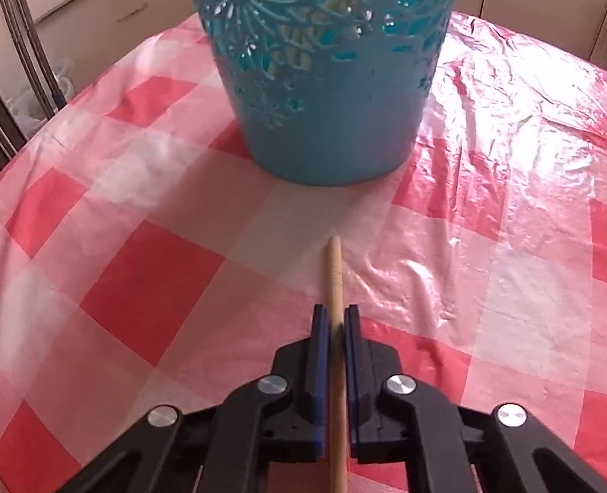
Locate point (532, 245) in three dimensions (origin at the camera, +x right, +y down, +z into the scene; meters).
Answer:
(0.106, 0.001, 0.139)

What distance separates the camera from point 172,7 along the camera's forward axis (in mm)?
1098

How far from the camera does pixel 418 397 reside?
7.2 cm

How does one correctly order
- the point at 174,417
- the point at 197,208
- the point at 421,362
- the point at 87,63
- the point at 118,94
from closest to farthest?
the point at 174,417 → the point at 421,362 → the point at 197,208 → the point at 118,94 → the point at 87,63

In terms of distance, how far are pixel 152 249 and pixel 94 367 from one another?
0.06 m

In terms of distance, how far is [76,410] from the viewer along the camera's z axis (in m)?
0.11

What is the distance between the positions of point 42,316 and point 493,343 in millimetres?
206

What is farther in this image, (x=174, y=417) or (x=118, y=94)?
(x=118, y=94)

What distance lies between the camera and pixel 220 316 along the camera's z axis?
137mm

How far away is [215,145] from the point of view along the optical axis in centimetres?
19.3

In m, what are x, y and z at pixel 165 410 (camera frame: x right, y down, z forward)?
(-0.032, 0.038, 0.070)

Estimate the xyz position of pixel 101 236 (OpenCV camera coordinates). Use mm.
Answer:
(-106, -4, 164)

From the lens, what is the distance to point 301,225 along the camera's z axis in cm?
15.8

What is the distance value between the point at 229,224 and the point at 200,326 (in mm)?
50

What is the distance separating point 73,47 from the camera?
827 mm

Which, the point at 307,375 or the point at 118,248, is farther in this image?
the point at 118,248

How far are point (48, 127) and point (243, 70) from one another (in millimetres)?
223

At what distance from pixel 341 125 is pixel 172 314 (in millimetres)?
104

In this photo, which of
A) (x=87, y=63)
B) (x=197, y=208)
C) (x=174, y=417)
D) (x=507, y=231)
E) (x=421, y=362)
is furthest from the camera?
(x=87, y=63)

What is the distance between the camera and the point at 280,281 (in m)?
0.14

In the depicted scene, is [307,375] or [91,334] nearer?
[307,375]

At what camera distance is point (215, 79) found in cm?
23.5

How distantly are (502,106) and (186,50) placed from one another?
0.26 meters
